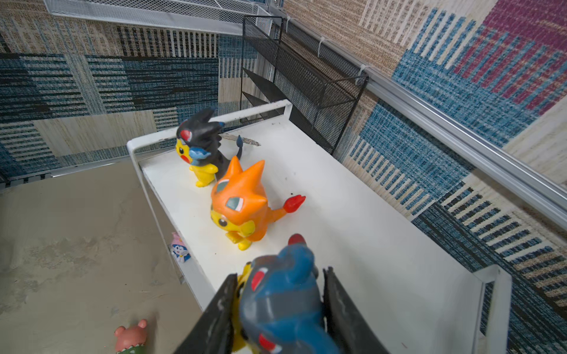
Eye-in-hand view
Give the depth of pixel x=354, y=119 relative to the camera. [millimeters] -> 511 mm
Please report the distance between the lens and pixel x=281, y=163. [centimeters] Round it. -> 24 cm
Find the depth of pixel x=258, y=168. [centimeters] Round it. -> 12 cm
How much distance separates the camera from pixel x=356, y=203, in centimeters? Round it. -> 22 cm
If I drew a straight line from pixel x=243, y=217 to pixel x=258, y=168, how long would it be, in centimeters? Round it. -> 3 cm
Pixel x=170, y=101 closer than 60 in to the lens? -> yes
